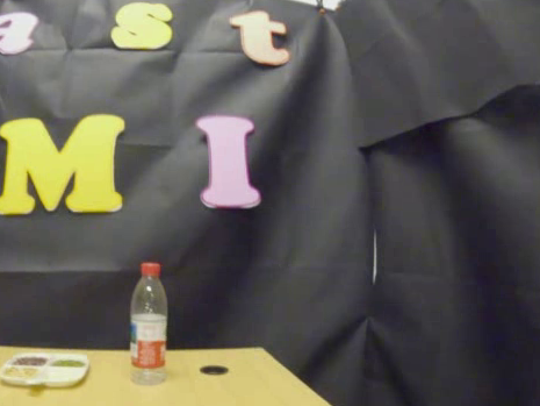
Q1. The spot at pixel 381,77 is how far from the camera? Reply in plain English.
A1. In this image, the depth of the spot at pixel 381,77 is roughly 104.4 centimeters.

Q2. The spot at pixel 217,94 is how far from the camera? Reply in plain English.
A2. In this image, the depth of the spot at pixel 217,94 is roughly 108.6 centimeters.

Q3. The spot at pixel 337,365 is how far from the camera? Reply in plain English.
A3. In this image, the depth of the spot at pixel 337,365 is roughly 99.8 centimeters.

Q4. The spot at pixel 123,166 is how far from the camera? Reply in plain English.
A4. In this image, the depth of the spot at pixel 123,166 is roughly 96.0 centimeters.

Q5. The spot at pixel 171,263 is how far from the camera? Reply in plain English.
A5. In this image, the depth of the spot at pixel 171,263 is roughly 94.2 centimeters.

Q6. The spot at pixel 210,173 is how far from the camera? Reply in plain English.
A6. In this image, the depth of the spot at pixel 210,173 is roughly 102.2 centimeters.

